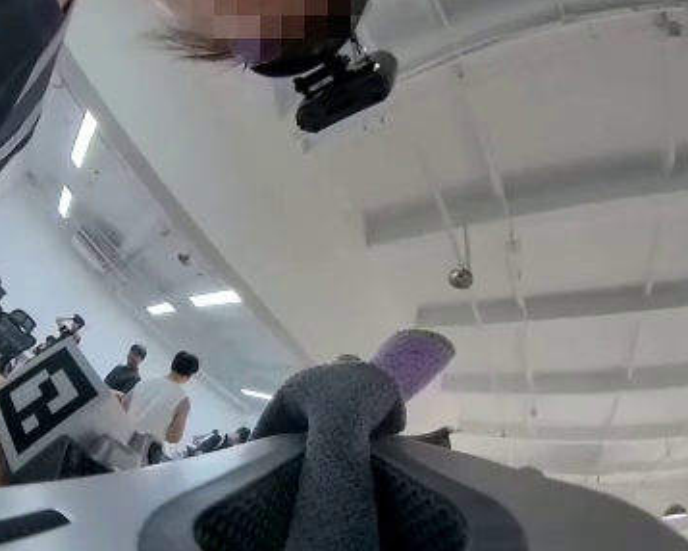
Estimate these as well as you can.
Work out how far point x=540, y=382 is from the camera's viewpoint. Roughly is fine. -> approximately 376 centimetres
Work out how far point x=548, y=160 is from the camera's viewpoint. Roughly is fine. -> approximately 201 centimetres
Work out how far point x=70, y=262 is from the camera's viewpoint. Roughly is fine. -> approximately 494 centimetres
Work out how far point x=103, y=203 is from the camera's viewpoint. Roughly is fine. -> approximately 455 centimetres
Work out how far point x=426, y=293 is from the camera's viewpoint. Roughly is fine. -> approximately 369 centimetres
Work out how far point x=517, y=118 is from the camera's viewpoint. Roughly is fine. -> approximately 188 centimetres
